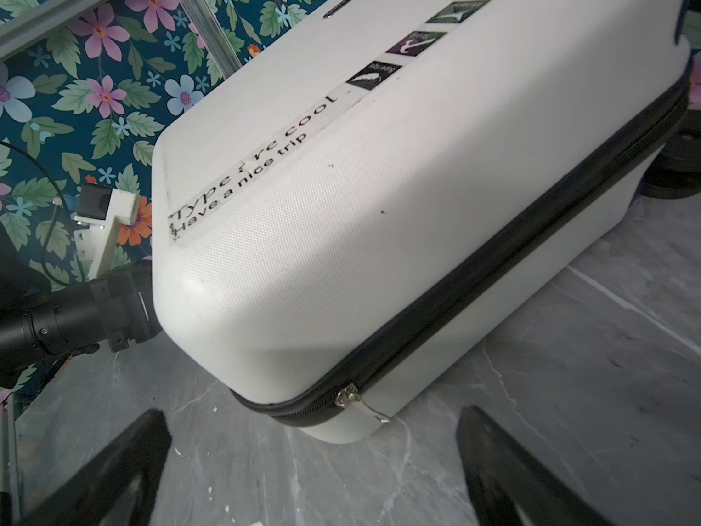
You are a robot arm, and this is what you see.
> Which side would I find the metal zip slider on relative to my fingers, left or right?
right
> Which side would I find the white suitcase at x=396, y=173 on relative to my fingers, left or right?
right
> depth of the white suitcase
[cm] Leave out the unit.
12.8
